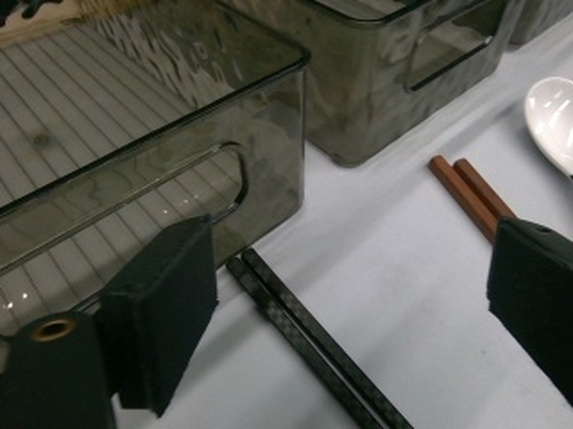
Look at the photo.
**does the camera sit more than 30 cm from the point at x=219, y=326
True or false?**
False.

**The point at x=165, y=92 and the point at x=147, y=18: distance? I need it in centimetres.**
4.2 cm.

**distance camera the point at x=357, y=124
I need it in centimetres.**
17.9 cm.

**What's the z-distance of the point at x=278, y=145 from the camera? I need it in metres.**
0.144 m.

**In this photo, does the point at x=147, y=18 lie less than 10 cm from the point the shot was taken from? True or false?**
False.

